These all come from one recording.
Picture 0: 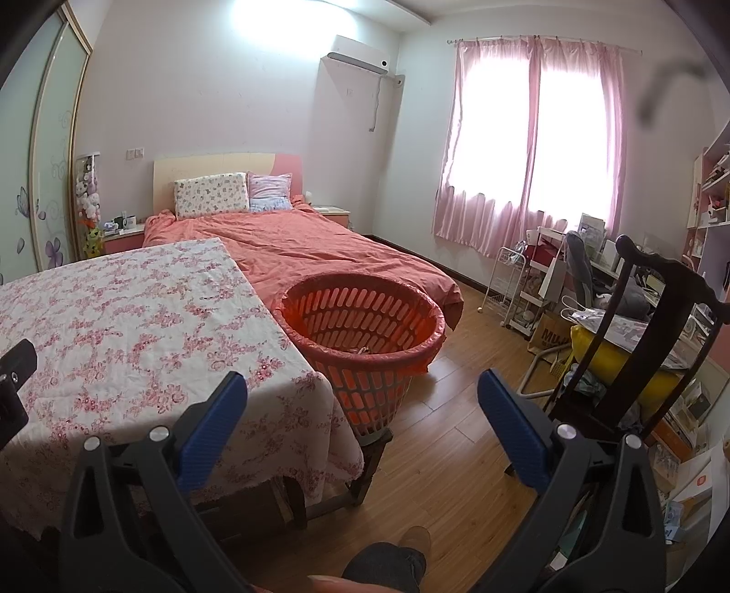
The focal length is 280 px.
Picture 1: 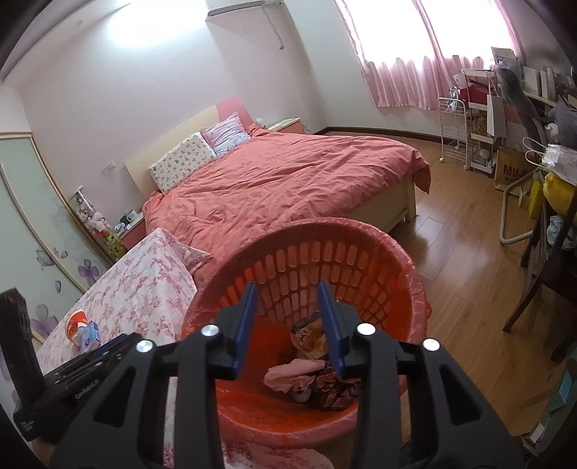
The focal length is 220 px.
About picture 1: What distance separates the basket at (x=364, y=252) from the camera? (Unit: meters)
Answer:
0.28
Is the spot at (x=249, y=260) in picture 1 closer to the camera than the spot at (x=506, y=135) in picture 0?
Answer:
yes
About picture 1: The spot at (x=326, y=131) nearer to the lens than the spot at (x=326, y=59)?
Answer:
no
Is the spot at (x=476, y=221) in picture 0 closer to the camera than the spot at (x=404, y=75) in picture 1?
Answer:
no
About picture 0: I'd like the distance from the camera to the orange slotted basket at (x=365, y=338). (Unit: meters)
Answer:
0.63
